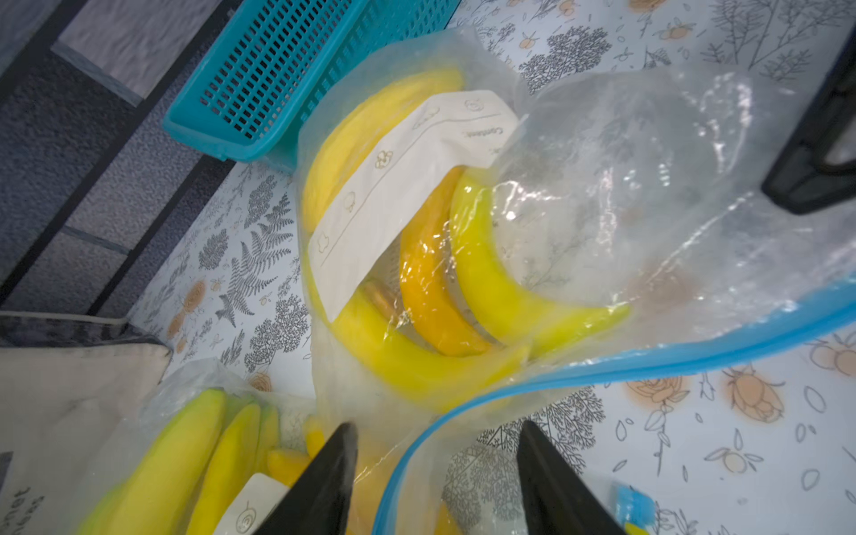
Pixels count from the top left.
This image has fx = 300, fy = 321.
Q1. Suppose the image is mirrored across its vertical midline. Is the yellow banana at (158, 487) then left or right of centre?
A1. Right

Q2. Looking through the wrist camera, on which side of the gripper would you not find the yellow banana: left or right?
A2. Right

